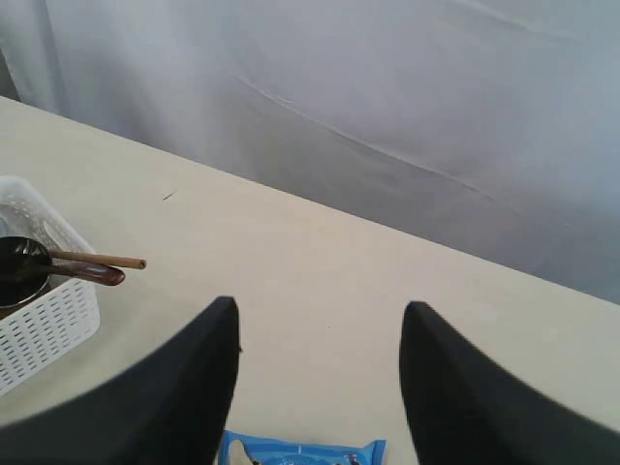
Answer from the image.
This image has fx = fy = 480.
| the point at (69, 80) camera range | 1090 millimetres |
| pale grey-white cloth backdrop position in the image | (388, 97) |
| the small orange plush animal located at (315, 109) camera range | not in view |
